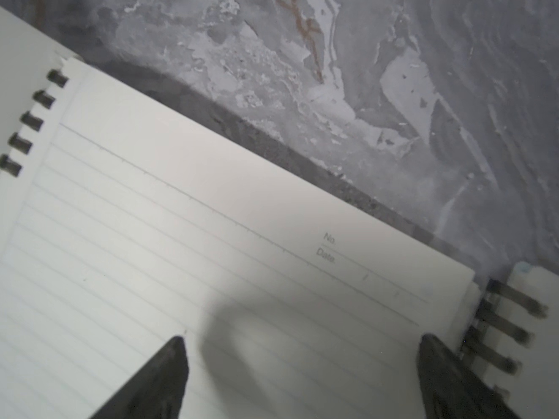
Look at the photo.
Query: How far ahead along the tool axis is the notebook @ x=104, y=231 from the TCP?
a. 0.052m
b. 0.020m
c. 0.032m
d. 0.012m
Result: c
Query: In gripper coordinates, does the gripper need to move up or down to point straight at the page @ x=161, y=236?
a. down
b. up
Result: b
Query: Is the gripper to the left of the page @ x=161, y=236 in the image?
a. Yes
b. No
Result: b
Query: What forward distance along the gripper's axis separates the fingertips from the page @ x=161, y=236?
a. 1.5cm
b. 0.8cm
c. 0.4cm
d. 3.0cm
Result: d
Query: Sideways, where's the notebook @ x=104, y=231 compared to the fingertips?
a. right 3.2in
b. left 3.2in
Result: b
